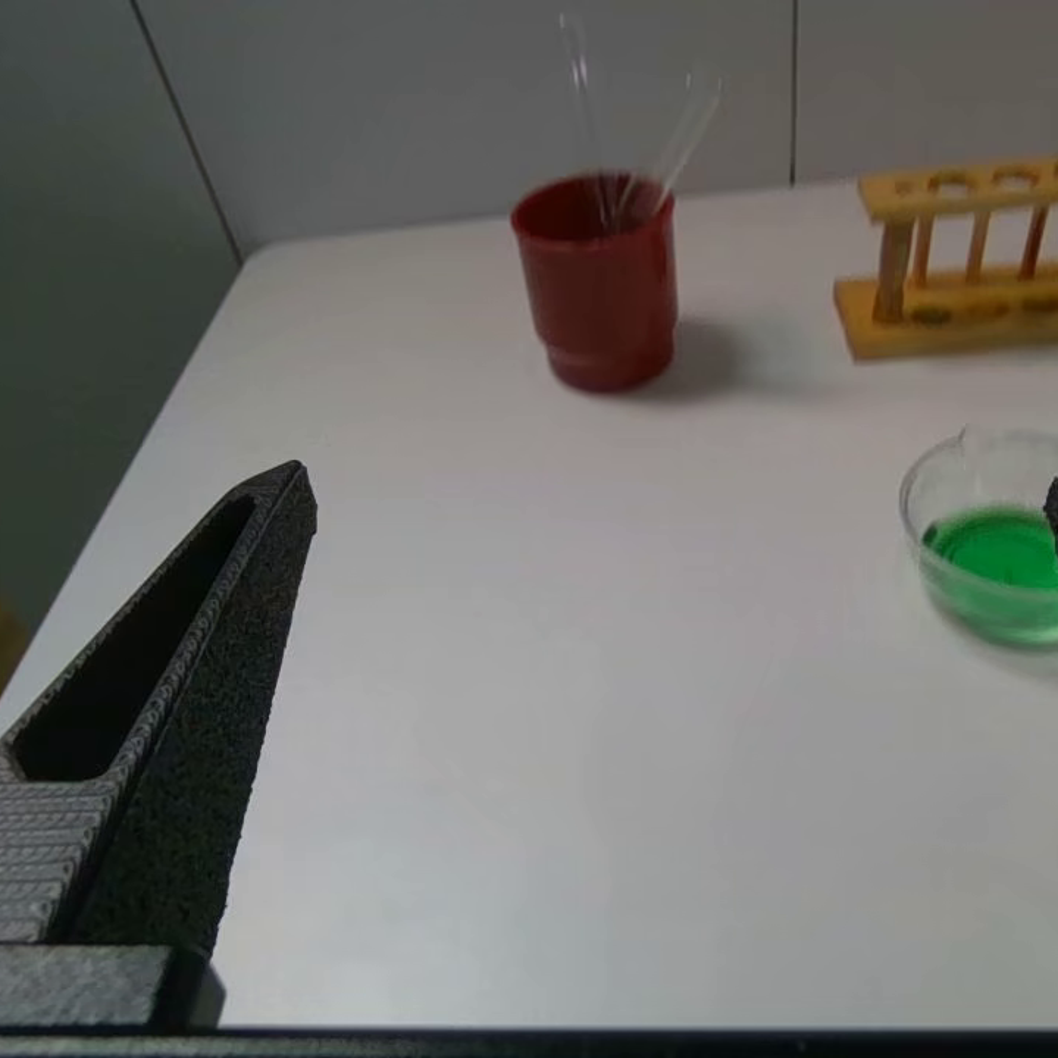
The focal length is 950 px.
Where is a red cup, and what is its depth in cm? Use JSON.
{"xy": [603, 276], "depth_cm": 45.4}
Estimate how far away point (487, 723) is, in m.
0.364
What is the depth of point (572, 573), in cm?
41.5
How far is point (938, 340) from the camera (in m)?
0.494
